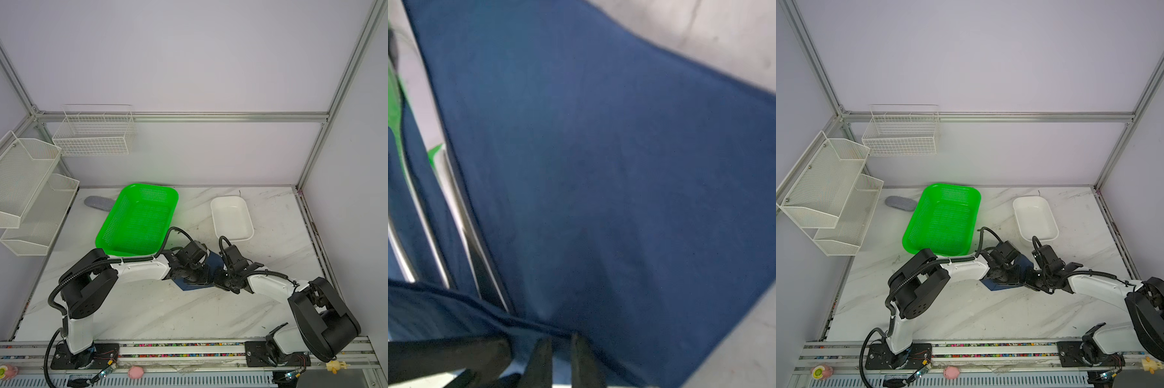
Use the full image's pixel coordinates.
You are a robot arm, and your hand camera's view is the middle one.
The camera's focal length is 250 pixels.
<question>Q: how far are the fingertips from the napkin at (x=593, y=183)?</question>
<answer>approximately 6.0 cm</answer>
